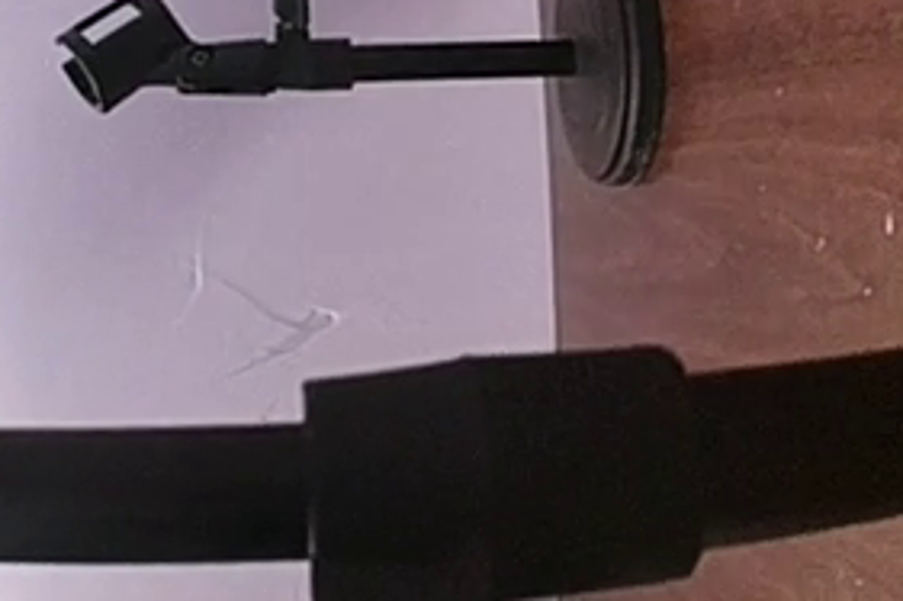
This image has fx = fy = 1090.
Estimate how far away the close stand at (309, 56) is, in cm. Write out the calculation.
True span ≈ 24.0 cm
Opposite edges: (69, 56), (663, 56)
Span in pixels = 663 − 69 = 594 px
Depth = focal length × true span / span in pixels = 1090 × 24.0 / 594 = 44.0 cm
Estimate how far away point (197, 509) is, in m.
0.087
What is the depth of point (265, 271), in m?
0.674
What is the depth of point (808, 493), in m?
0.081
